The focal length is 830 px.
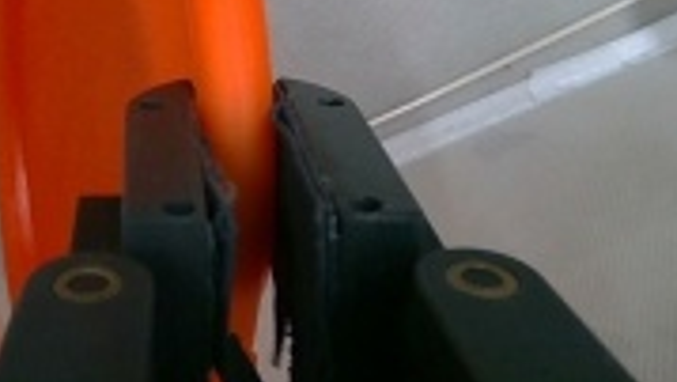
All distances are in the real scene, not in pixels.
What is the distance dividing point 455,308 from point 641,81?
224 mm

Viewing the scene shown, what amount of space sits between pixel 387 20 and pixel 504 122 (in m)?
0.050

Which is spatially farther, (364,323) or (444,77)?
(444,77)

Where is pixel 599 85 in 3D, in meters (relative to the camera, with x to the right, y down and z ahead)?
(0.081, -0.035, 0.280)

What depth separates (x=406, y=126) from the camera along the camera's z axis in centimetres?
27.3

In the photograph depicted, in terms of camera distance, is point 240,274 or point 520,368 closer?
point 520,368

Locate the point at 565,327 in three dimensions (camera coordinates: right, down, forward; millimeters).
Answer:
(17, 10, 71)

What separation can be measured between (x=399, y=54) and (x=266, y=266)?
177mm

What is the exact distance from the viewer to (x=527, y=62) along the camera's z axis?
0.280 metres

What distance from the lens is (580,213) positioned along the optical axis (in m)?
0.222

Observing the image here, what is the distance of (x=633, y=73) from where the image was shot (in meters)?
0.280

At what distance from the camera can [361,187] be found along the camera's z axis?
8.4 cm

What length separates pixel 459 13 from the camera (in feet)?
0.878

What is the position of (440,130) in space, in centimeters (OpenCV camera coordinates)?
(3.2, -2.0, 27.6)

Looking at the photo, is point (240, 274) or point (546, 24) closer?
point (240, 274)

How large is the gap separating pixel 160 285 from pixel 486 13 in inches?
8.38

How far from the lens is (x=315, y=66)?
0.845ft

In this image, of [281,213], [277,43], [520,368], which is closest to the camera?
[520,368]

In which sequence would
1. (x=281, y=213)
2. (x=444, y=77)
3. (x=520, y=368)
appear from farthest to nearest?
1. (x=444, y=77)
2. (x=281, y=213)
3. (x=520, y=368)

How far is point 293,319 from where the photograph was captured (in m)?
0.089

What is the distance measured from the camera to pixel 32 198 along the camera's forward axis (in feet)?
0.712

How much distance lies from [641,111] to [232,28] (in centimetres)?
18.3

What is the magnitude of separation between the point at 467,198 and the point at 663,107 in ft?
0.202
